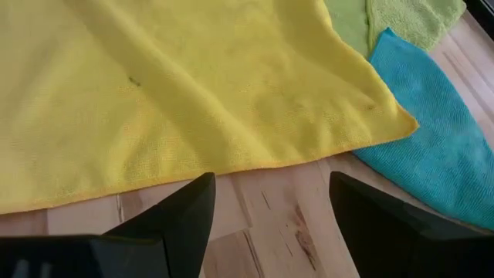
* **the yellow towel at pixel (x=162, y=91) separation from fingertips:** 159 mm
